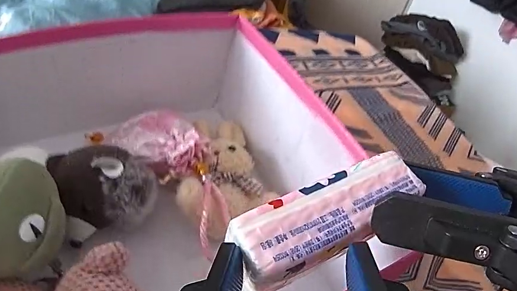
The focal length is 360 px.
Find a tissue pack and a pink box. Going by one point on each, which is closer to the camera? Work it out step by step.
Tissue pack: at (330, 216), depth ≈ 12.3 cm
Pink box: at (76, 39), depth ≈ 22.0 cm
Compare the depths: 12.3 < 22.0
Answer: tissue pack
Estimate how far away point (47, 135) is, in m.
0.260
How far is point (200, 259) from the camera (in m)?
0.238
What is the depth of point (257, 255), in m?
0.112
